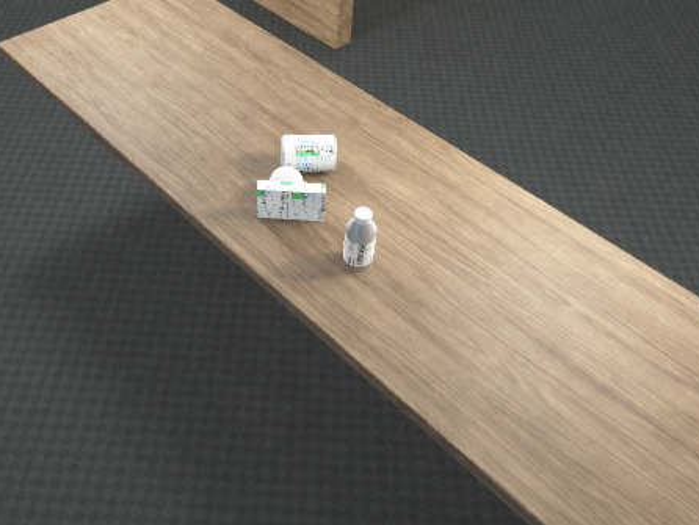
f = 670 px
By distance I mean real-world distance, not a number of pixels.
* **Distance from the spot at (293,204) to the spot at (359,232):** 17.7 cm
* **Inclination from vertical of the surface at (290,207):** 0°
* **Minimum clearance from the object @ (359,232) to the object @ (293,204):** 9.0 cm
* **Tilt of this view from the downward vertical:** 42°
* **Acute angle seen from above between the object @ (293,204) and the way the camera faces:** 86°
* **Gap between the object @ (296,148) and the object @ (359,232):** 20.1 cm
